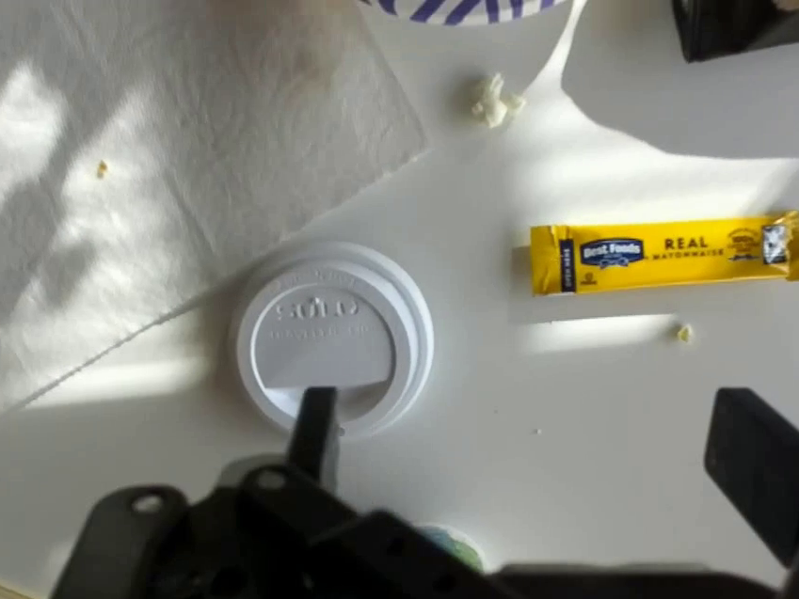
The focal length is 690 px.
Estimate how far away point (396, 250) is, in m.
0.296
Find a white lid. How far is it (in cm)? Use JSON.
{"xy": [334, 321], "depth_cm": 28.6}
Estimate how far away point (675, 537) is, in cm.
32.0
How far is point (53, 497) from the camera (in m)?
0.343
